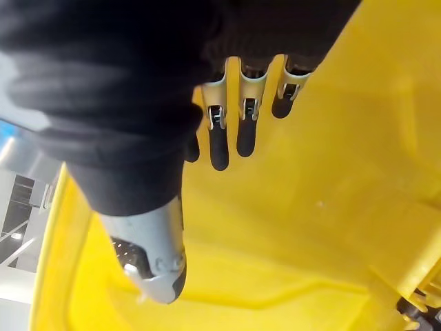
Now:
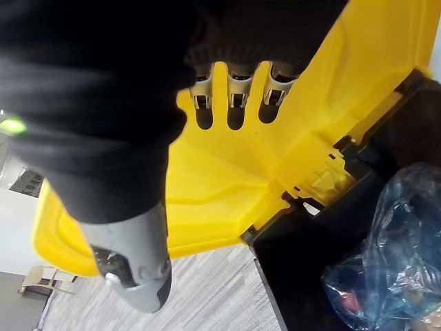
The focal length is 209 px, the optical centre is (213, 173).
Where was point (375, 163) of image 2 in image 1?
out of view
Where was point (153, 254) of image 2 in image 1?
on the gripper
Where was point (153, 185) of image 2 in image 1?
on the gripper
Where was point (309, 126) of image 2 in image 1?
[403, 194]
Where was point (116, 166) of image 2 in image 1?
on the gripper
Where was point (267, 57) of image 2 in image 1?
on the gripper
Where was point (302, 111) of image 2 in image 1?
[389, 176]
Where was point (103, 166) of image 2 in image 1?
on the gripper
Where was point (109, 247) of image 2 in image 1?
on the gripper
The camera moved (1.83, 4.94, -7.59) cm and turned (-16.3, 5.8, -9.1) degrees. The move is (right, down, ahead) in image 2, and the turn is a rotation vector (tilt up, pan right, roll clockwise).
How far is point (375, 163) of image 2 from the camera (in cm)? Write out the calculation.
In image 1: out of view, so can't triangulate
Depth by eye ≈ 26.5 cm
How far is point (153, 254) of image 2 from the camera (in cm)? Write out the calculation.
In image 1: it moves with the camera, so can't triangulate
Depth by eye ≈ 7.5 cm
